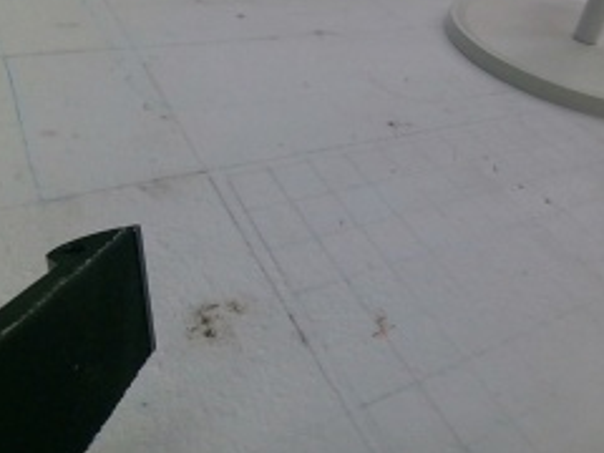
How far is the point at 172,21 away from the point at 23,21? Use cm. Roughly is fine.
9
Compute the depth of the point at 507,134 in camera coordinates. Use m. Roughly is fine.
0.31
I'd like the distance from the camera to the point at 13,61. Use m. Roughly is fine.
0.30
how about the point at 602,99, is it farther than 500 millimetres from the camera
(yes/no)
No
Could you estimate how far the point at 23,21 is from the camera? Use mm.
345
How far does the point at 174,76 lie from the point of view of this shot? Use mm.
312
